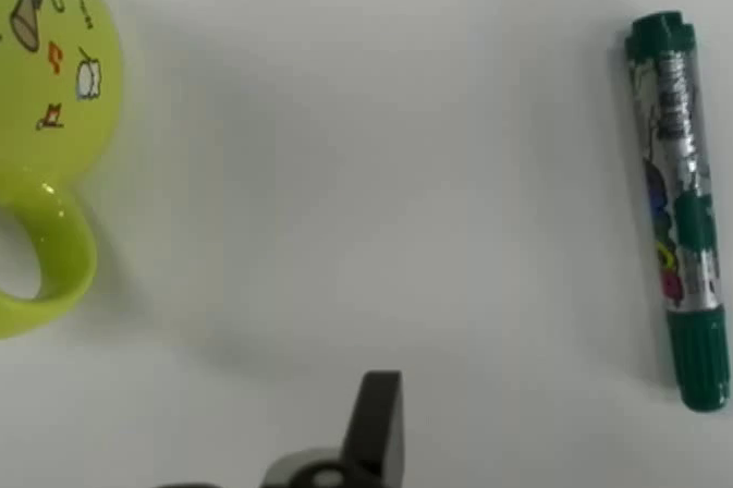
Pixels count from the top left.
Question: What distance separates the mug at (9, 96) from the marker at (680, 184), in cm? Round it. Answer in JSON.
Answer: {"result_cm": 17}

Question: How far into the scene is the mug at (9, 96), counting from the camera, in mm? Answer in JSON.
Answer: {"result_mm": 176}

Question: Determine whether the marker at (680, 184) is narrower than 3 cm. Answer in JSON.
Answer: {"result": true}

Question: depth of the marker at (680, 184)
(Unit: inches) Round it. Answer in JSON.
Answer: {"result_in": 9}

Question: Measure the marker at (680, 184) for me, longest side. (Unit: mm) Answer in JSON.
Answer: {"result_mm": 120}

